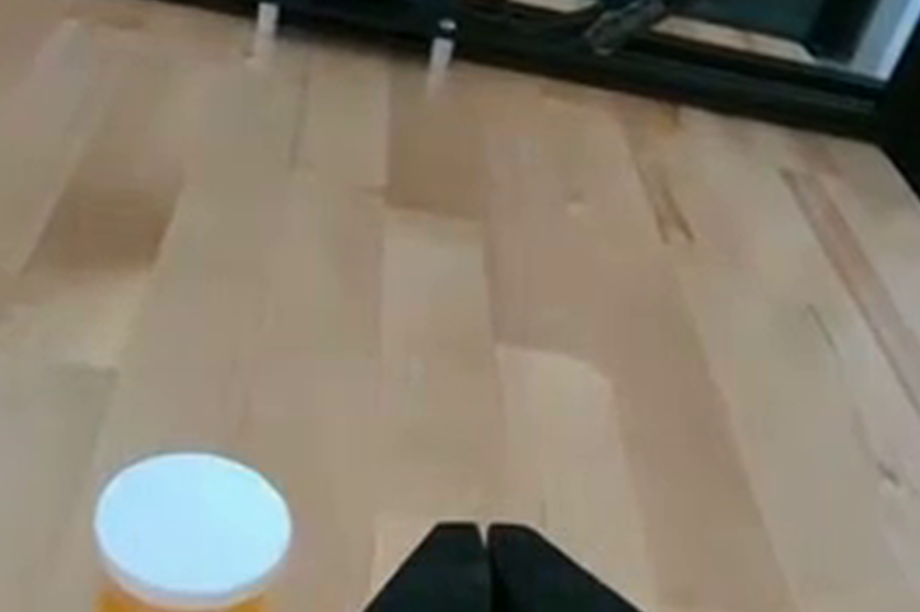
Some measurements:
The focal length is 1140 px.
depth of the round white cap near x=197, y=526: 261mm
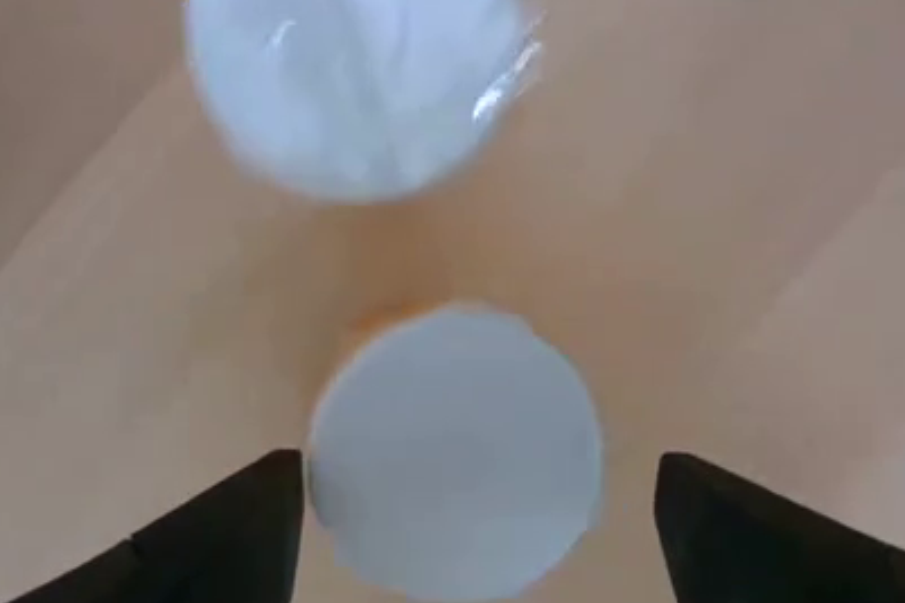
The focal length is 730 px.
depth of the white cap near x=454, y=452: 106mm
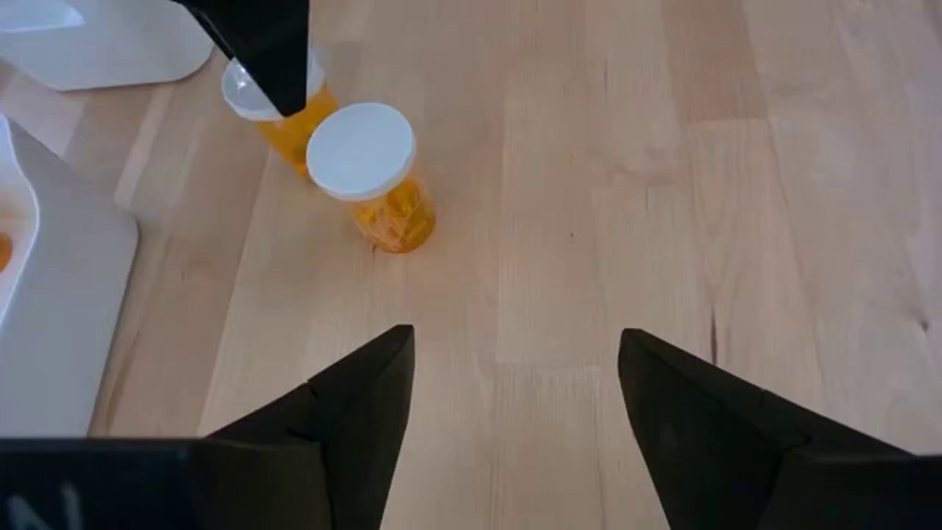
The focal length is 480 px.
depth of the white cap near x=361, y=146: 195mm
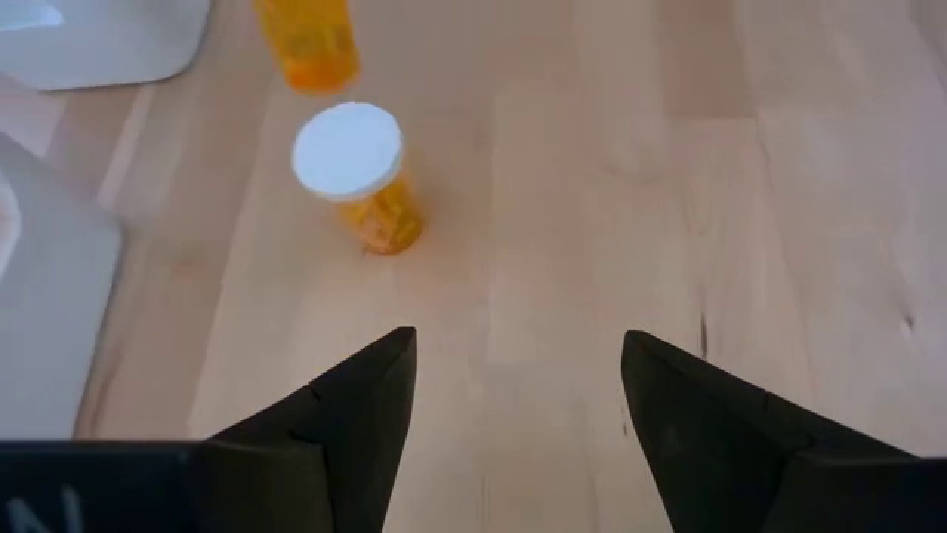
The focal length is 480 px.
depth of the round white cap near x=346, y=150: 193mm
